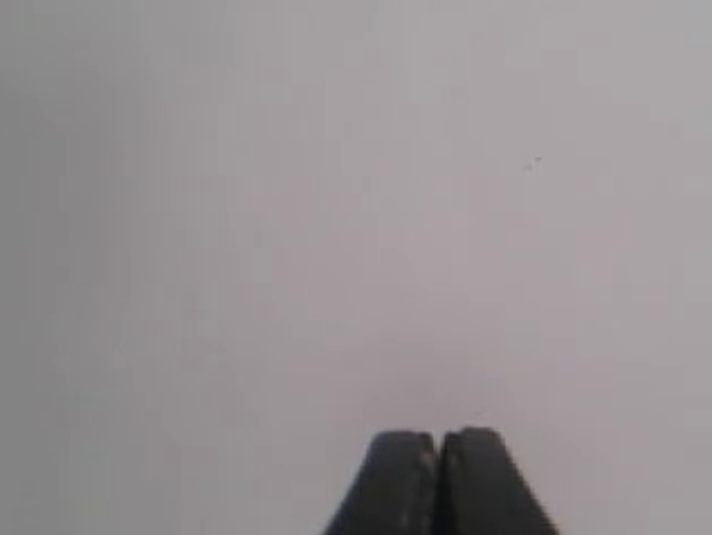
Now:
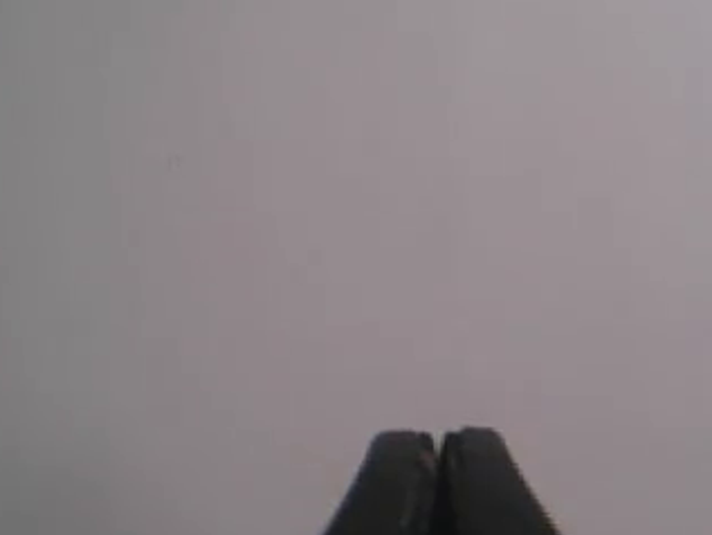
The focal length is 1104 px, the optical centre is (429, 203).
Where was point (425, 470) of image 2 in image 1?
on the gripper
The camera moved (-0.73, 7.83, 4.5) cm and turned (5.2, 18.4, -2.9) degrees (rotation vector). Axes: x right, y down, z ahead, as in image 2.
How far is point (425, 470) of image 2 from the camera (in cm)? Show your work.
Same point in image 1: it moves with the camera, so can't triangulate
Estimated depth ~ 10.4 cm
